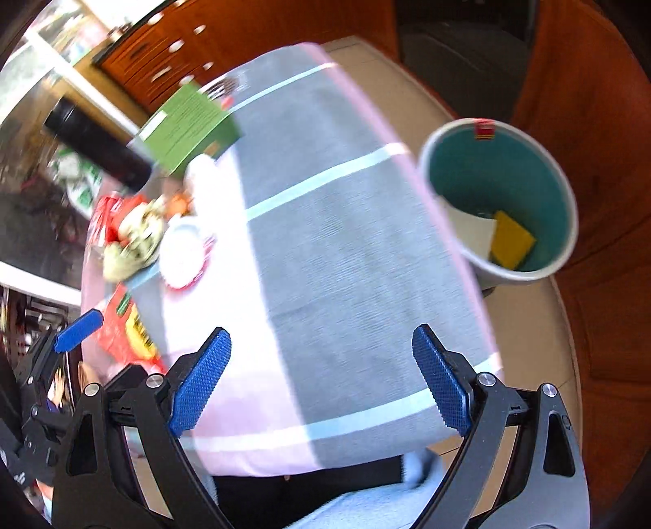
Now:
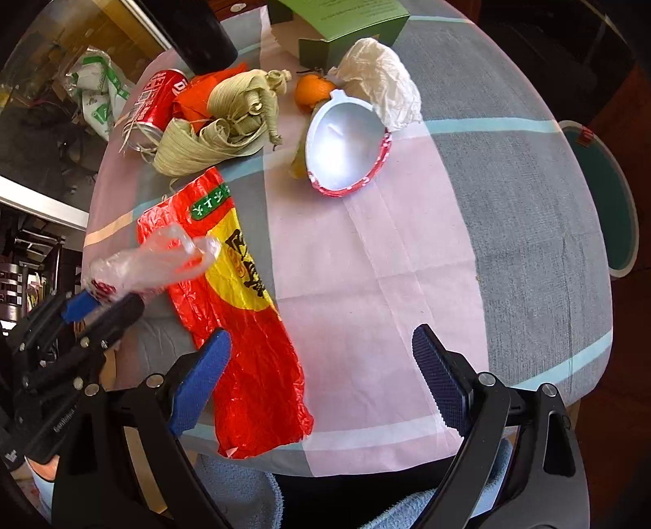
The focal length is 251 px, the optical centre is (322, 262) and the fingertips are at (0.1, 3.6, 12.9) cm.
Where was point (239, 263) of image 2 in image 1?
[143, 339]
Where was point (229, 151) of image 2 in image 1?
[138, 263]
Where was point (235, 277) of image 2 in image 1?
[143, 344]
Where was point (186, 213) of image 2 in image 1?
[115, 311]
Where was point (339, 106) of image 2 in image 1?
[176, 228]
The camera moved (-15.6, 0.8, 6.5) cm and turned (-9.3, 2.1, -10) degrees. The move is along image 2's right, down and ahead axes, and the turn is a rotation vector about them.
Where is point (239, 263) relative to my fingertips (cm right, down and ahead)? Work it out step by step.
Same point in image 1: (143, 339)
Lens distortion: too large to triangulate
Depth by eye ≈ 15.2 cm
Right of the camera ≈ -5.2 cm
Down from the camera ≈ 0.1 cm
From the fingertips = (right, down, depth) - fingertips = (-5.2, 0.1, 15.2) - (0.1, 3.6, 12.9) = (-5.3, -3.5, 2.3) cm
Between the fingers? no
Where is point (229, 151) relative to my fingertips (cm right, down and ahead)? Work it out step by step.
Same point in image 1: (138, 263)
Lens distortion: too large to triangulate
Depth by eye ≈ 16.8 cm
Right of the camera ≈ -7.0 cm
Down from the camera ≈ -8.5 cm
From the fingertips = (right, down, depth) - fingertips = (-7.0, -8.5, 16.8) - (0.1, 3.6, 12.9) = (-7.1, -12.1, 3.9) cm
Between the fingers? no
